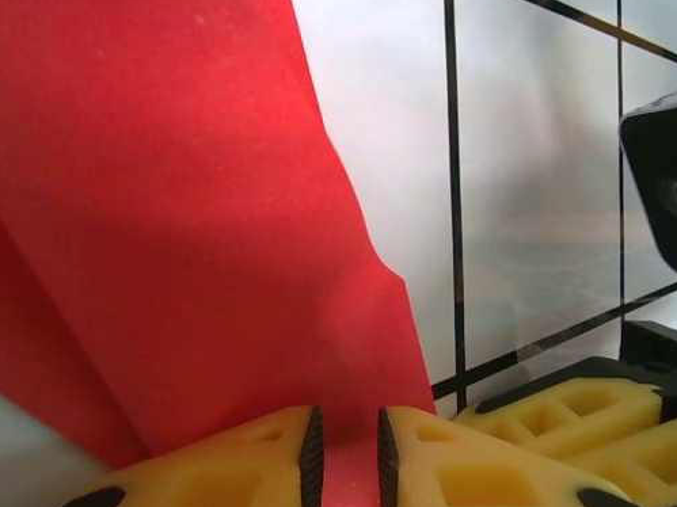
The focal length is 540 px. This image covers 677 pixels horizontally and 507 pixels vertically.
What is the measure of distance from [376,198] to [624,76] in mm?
138

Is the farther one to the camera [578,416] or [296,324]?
[578,416]

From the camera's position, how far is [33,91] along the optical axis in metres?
0.07

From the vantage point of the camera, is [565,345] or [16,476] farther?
[565,345]

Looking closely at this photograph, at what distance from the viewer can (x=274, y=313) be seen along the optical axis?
91 millimetres

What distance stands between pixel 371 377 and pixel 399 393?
0.42 inches

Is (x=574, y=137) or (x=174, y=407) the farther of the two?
(x=574, y=137)

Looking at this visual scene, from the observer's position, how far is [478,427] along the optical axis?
0.12m

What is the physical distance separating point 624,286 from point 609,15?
97 mm

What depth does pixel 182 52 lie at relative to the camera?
0.08 m

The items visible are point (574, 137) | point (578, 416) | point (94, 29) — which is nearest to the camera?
point (94, 29)

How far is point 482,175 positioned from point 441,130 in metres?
0.02

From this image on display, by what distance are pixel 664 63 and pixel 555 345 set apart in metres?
0.14

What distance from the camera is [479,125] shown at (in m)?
0.13

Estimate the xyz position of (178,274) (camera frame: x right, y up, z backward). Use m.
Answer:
(-0.024, -0.003, -0.079)

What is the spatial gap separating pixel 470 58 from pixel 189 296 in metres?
0.09

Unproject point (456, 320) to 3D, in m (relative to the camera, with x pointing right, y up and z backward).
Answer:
(0.028, -0.016, -0.130)

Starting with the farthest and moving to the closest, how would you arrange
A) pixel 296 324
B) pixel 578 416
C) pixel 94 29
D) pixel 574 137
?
pixel 574 137
pixel 578 416
pixel 296 324
pixel 94 29

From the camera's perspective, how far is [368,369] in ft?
0.35

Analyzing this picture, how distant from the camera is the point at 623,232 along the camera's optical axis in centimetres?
19.5

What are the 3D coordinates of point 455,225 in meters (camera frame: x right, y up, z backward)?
(0.028, 0.007, -0.128)

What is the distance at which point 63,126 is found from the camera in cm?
6.7

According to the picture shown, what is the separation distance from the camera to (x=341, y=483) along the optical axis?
105 millimetres
